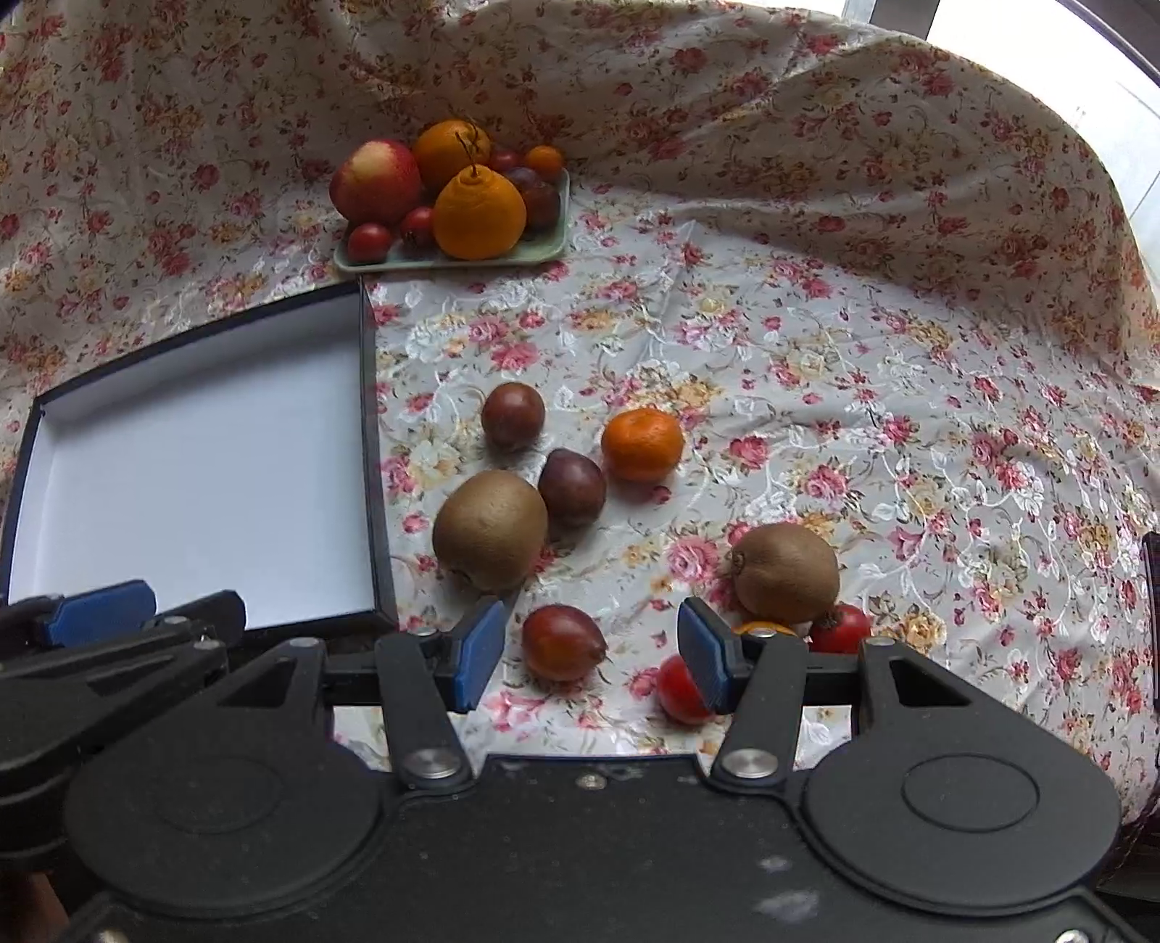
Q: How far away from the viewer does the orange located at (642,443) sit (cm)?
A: 27.5 cm.
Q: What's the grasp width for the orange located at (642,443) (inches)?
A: 1.7 in.
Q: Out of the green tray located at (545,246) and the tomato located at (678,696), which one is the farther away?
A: The green tray.
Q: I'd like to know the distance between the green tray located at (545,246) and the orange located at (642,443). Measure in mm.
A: 203 mm.
